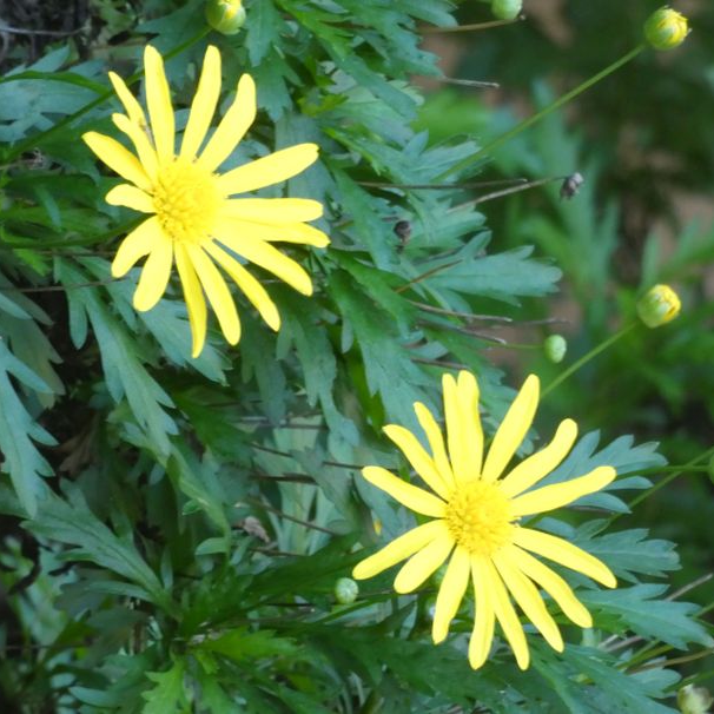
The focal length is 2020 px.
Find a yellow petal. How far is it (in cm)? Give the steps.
Location: (275, 231)
Edge pixels: (219, 224), (330, 239)
Span in pixels = sqrt((330 - 219)**2 + (239 - 224)**2) = 112 px
Actual span ~ 1.9 cm
Distance from the camera = focal length * actual span / span in pixels = 2020 * 1.9 / 112 = 34.3 cm
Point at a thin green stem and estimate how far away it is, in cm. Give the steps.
Location: (543, 113)
Edge pixels: (437, 179), (645, 47)
Span in pixels = sqrt((645 - 437)**2 + (179 - 47)**2) = 246 px
Actual span ~ 4.6 cm
Distance from the camera = focal length * actual span / span in pixels = 2020 * 4.6 / 246 = 37.8 cm
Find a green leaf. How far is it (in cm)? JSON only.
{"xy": [7, 409], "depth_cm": 36.3}
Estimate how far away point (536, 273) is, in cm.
40.8
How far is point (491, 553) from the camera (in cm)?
35.5
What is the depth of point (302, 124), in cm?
37.5
